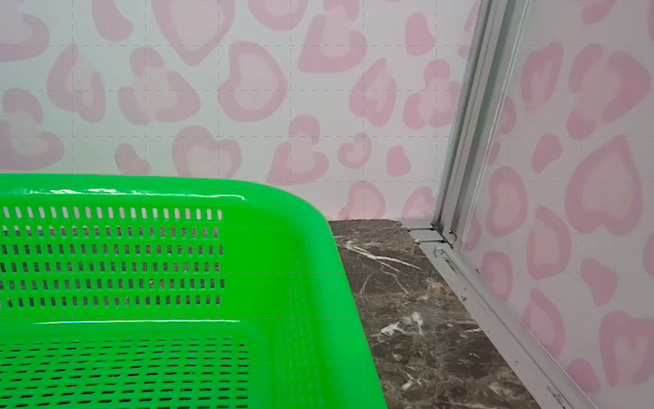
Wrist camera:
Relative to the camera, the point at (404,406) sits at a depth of 26.0 centimeters.
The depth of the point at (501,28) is 46.7 centimeters.
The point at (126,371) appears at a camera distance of 25.6 centimeters.
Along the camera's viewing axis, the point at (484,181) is 51.2 centimeters out.
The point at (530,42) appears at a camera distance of 45.7 centimeters.
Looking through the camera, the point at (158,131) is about 44.9 centimeters away.
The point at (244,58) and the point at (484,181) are 29.6 centimeters apart.
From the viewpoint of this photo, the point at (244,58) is 44.5 centimeters away.
